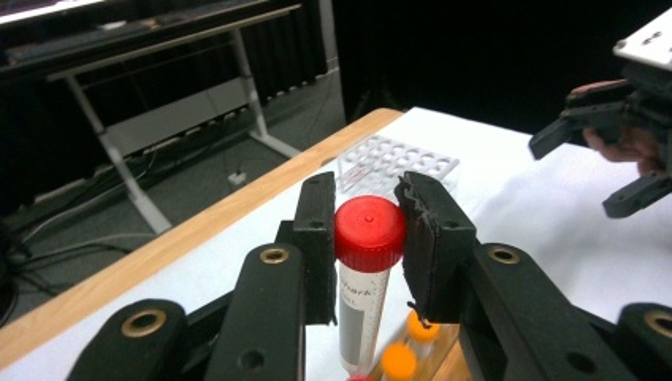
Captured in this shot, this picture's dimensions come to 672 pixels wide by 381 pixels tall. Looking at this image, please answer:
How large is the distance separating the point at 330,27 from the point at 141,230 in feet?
6.827

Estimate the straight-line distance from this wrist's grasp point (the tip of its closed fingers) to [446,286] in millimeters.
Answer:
41

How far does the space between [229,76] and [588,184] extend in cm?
214.8

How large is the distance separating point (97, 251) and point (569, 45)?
190.7cm

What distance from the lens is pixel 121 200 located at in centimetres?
176.1

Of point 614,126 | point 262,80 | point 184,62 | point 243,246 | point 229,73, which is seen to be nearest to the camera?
point 614,126

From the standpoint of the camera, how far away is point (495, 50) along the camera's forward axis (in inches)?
47.47

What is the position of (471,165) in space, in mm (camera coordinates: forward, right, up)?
(566, 226, 40)

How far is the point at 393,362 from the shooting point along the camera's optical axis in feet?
0.662

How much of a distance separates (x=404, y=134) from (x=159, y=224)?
4.121ft

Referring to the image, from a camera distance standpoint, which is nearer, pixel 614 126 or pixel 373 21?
pixel 614 126

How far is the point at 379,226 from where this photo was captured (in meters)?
0.090

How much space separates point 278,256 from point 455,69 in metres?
1.473

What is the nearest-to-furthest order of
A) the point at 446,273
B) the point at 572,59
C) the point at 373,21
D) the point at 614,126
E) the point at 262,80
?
the point at 446,273
the point at 614,126
the point at 572,59
the point at 373,21
the point at 262,80

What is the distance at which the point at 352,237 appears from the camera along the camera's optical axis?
0.088 metres

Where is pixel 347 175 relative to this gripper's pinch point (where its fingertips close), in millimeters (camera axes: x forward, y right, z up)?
(413, 10, 29)

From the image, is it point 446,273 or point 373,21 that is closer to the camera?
point 446,273

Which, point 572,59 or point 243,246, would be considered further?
point 572,59

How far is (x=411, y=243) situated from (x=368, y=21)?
5.255 feet

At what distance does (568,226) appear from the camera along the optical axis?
1.430 ft

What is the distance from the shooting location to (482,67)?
1275mm

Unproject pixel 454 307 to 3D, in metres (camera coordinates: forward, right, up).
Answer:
(0.080, 0.028, -0.027)

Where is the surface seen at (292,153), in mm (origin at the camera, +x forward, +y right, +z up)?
(1849, -226, 199)

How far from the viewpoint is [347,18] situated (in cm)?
153.8

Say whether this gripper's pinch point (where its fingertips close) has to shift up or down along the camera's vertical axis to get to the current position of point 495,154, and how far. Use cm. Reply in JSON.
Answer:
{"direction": "up", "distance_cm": 6.7}

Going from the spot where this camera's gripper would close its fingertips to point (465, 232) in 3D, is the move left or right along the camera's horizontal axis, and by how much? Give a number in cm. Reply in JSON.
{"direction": "right", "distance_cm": 1.7}

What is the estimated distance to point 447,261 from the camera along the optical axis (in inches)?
2.95
